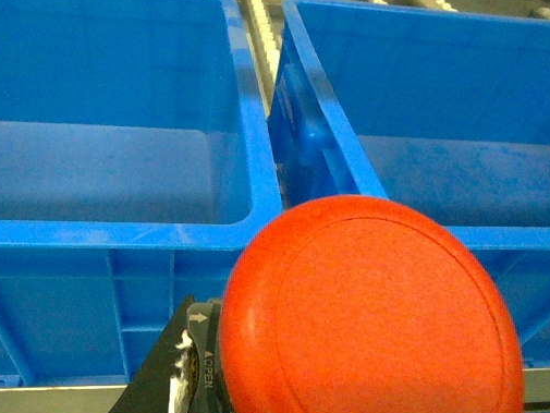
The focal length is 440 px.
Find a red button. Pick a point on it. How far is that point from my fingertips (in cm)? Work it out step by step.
Where the fingertips would meet: pixel (277, 313), depth ≈ 10.0 cm
Red button: pixel (371, 332), depth ≈ 5.4 cm
Forward = object depth - fingertip depth = 5.4 - 10.0 = -4.6 cm
Right of the fingertips ≈ 0.7 cm
Down from the fingertips ≈ -0.8 cm
Distance = √(forward² + right² + down²) = √((-4.6)² + 0.7² + (-0.8)²) = 4.7 cm
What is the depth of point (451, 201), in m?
0.501
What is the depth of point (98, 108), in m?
0.485
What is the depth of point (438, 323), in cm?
6.1
